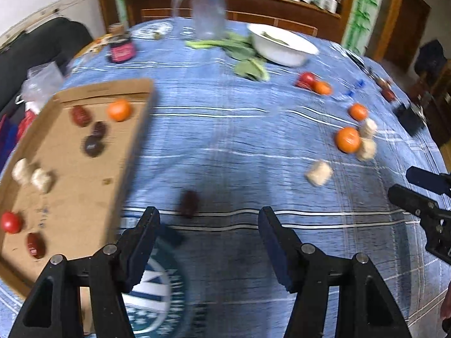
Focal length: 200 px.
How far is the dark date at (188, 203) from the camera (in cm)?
19.3
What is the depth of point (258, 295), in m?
0.13
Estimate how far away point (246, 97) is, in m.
0.28
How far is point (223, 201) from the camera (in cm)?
18.7
